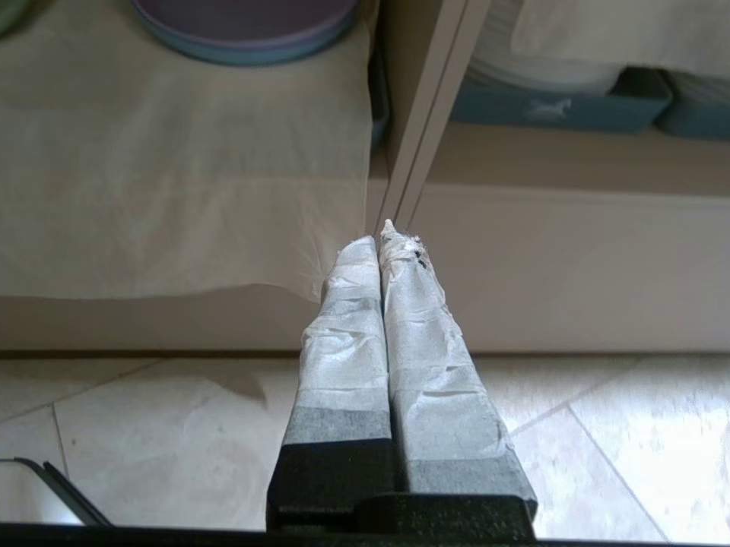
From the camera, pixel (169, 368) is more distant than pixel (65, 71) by 357 mm.
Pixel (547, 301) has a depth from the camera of 661 mm.
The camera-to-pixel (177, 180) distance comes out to 408 mm.
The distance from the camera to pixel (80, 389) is 692 mm.
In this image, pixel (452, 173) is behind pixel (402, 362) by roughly 363 mm.
